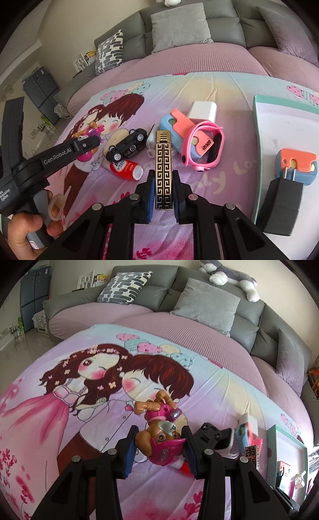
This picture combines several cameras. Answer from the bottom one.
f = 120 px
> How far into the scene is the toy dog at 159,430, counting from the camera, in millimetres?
102 mm
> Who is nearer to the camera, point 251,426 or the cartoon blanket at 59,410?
The cartoon blanket at 59,410
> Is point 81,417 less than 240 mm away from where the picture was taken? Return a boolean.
True
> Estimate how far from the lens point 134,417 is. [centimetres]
17.9 cm
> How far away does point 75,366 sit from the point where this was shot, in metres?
0.208 m
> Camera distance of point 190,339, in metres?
0.417 m
